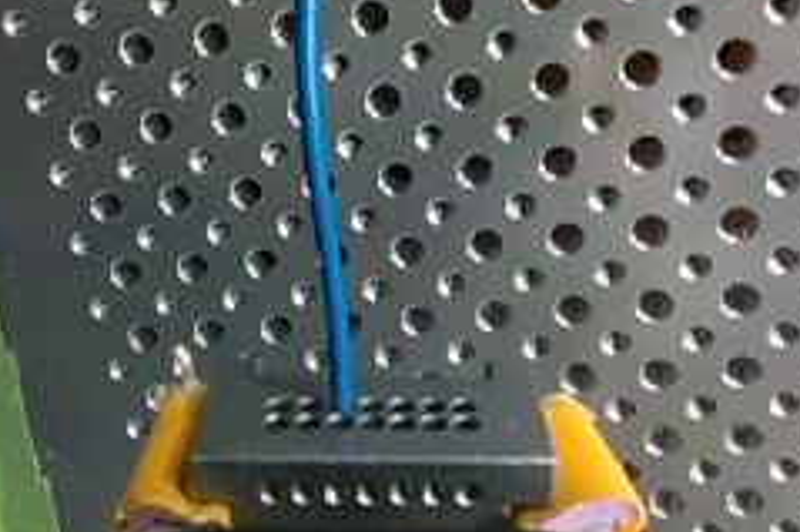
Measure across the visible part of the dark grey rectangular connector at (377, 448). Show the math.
Actual size ≈ 3.9 cm
Edges: (192, 451), (550, 447)
Apparent size = √((550 − 192)² + (451 − 447)²) = 358 px
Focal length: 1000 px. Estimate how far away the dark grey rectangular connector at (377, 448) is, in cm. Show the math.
Depth = focal length × actual size ÷ apparent size = 1000 × 3.9 ÷ 358 = 10.9 cm
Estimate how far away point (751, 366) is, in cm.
25.9
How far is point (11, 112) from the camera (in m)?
0.265
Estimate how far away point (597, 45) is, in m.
0.230
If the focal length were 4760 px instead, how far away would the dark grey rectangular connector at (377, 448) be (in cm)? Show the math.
Depth = focal length × actual size ÷ apparent size = 4760 × 3.9 ÷ 358 = 51.9 cm
